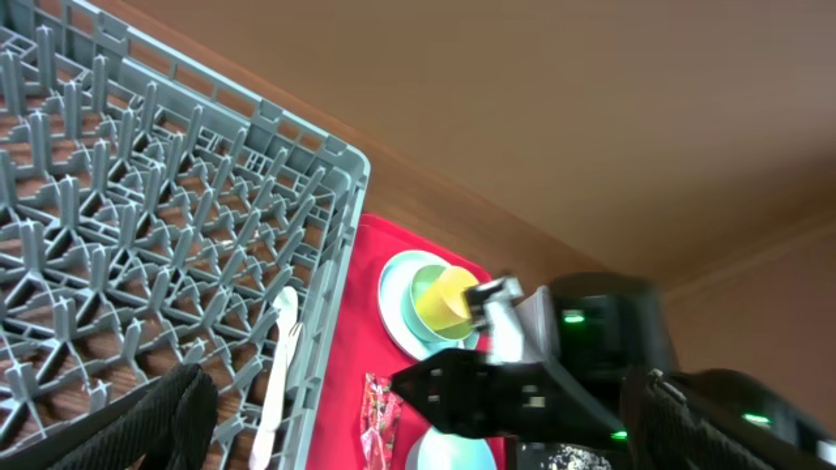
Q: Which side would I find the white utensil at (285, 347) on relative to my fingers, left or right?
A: left
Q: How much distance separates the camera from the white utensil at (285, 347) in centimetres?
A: 46.2 cm
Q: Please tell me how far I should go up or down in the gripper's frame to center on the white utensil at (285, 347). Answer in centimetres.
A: down: 24.1 cm
